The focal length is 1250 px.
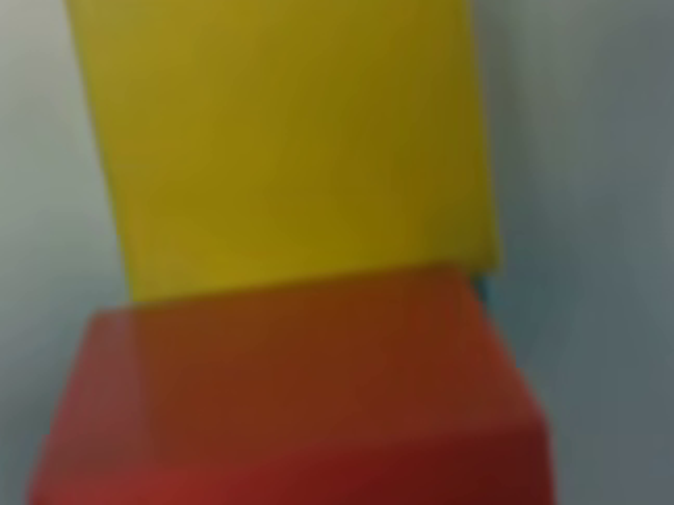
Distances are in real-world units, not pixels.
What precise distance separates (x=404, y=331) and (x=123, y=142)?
3.7 centimetres

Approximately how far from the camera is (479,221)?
5.44 inches

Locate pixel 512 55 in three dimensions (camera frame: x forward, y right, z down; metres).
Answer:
(0.173, 0.024, -0.027)

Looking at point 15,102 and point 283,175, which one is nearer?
point 283,175

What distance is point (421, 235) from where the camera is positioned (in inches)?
5.43

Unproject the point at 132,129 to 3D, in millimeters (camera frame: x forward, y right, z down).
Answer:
(132, -22, -13)

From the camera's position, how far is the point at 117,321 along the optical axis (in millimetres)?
131

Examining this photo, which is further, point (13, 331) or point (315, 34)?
point (13, 331)

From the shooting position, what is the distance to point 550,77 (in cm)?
17.4

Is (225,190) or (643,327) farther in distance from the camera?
(643,327)

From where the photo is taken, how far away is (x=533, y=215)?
0.178m

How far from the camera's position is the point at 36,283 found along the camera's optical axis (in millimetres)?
173

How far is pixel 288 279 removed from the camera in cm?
13.8

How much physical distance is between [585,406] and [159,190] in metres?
0.081

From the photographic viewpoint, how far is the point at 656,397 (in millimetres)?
187

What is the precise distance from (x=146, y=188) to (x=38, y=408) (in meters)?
0.058

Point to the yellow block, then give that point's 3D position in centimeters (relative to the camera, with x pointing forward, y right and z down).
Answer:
(281,92), at (13.3, -0.6, -1.7)

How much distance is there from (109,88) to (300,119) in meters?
0.020
